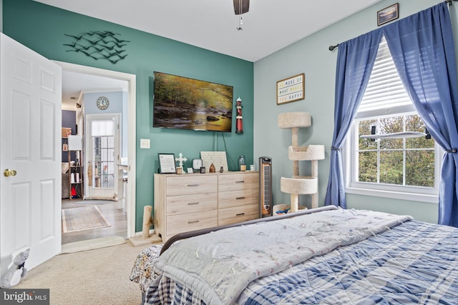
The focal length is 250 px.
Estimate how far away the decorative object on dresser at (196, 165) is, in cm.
370.5
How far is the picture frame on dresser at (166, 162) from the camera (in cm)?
342.8
